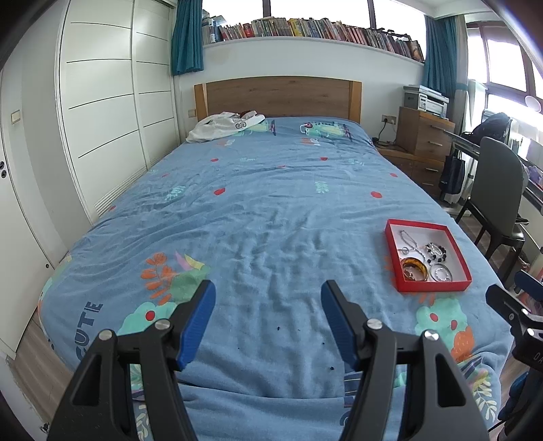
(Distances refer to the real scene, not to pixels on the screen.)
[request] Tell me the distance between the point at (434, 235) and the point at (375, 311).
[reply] The distance is about 0.330 meters.
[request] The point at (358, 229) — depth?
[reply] That's 0.506 meters.
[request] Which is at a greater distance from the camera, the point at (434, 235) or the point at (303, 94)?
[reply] That would be the point at (303, 94).
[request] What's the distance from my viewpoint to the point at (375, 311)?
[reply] Looks like 0.320 meters.
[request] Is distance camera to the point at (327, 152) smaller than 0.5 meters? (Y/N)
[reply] N
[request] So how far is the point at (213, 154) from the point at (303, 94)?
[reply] They're about 1.125 meters apart.
